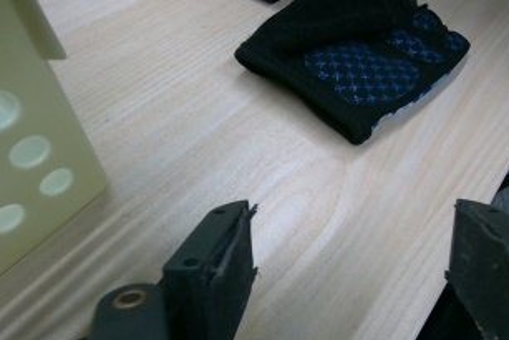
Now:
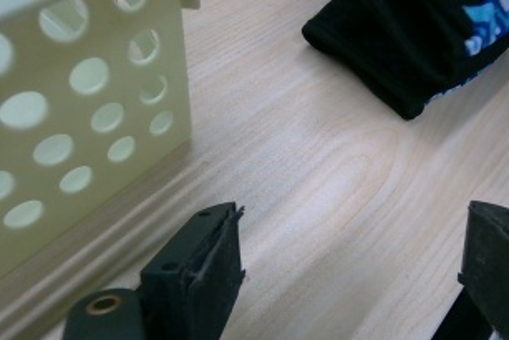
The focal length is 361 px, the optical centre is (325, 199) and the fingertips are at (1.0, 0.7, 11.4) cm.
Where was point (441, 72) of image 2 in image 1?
[390, 90]
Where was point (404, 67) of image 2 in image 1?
[347, 88]
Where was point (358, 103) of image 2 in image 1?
[301, 130]
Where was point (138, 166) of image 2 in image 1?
[40, 229]
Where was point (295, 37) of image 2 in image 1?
[232, 61]
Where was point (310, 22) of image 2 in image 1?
[244, 45]
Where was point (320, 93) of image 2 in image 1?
[259, 122]
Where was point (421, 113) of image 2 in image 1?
[370, 137]
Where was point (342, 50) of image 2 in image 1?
[280, 75]
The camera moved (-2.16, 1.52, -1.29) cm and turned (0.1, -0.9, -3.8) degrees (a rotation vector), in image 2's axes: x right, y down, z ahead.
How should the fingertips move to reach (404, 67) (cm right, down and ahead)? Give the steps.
Match in image 1: (347, 88)
Lens distortion: small
Corrected for the turn = (347, 88) rotated by (-0.1, 0.9, 3.8) degrees = (360, 90)
Parallax in x = 360 − 404 = -44 px
Pixels from centre = 360 − 325 = 35 px
Depth = (focal length × move right − pixels from centre × move ahead) / parallax = (361 × (-2.16) − 35 × (-1.29)) / (-44) = (-779.76 − (-45.15)) / (-44) = -734.61 / (-44) = 16.7 cm
Right of the camera = (x − centre x) × depth / focal length = (404 − 325) × 16.7 / 361 = 3.7 cm
Down from the camera = (y − centre y) × depth / focal length = (67 − 199) × 16.7 / 361 = -6.1 cm
From the fingertips = (right, down, depth) − fingertips = (3.7, -6.1, 16.7) − (1.0, 0.7, 11.4) = (2.7, -6.8, 5.3) cm
If I closed now, would that point be between the fingertips? no
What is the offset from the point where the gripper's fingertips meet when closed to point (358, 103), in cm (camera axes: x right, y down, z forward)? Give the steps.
Match in image 1: (301, 130)
Lens distortion: small
Corrected for the turn = (301, 130) rotated by (-0.1, 0.9, 3.8) degrees = (311, 129)
Parallax in x = 311 − 358 = -47 px
Pixels from centre = 311 − 325 = -14 px
Depth = (focal length × move right − pixels from centre × move ahead) / parallax = (361 × (-2.16) − (-14) × (-1.29)) / (-47) = (-779.76 − 18.06) / (-47) = -797.82 / (-47) = 17.0 cm
Right of the camera = (x − centre x) × depth / focal length = (358 − 325) × 17.0 / 361 = 1.6 cm
Down from the camera = (y − centre y) × depth / focal length = (103 − 199) × 17.0 / 361 = -4.5 cm
From the fingertips = (right, down, depth) − fingertips = (1.6, -4.5, 17.0) − (1.0, 0.7, 11.4) = (0.6, -5.2, 5.6) cm
If I closed now, would that point be between the fingertips? no
